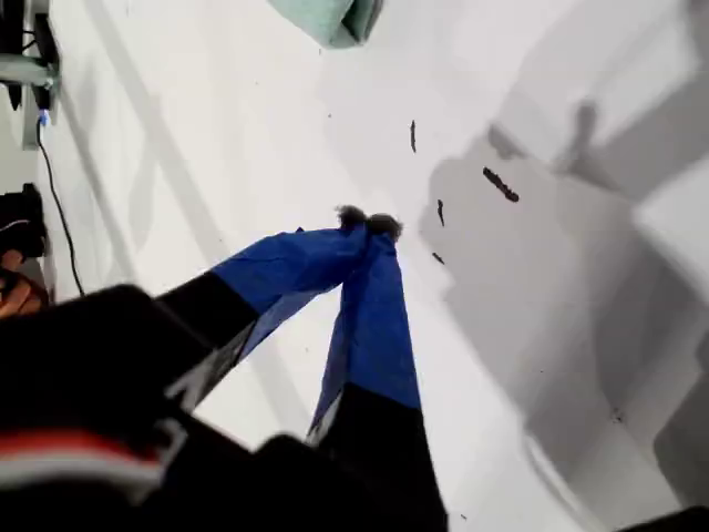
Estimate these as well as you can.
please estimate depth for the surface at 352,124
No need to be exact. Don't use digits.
nine inches
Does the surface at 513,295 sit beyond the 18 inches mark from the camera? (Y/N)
N
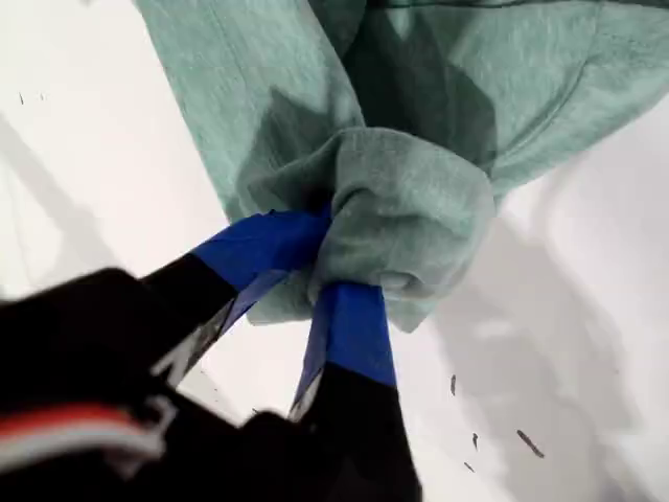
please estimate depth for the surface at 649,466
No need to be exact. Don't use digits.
nine inches
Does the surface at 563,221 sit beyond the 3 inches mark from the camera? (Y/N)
Y
